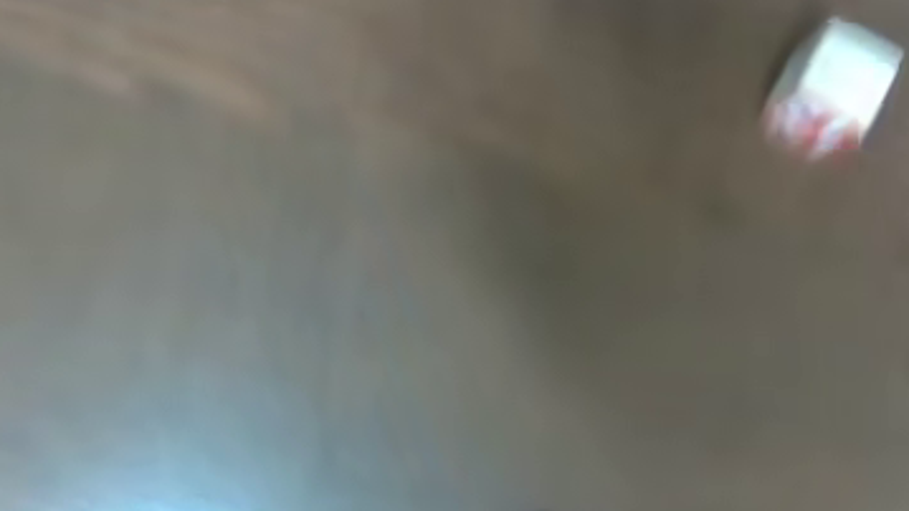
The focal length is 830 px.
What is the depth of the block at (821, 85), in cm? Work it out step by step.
Real span ≈ 3.6 cm
Endpoints: (786, 66), (874, 115)
Span in pixels = √((874 - 786)² + (115 - 66)²) = 101 px
Depth = focal length · real span / span in pixels = 830 · 3.6 / 101 = 29.6 cm
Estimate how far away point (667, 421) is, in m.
0.309
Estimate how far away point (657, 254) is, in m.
0.315
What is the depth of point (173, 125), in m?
0.317
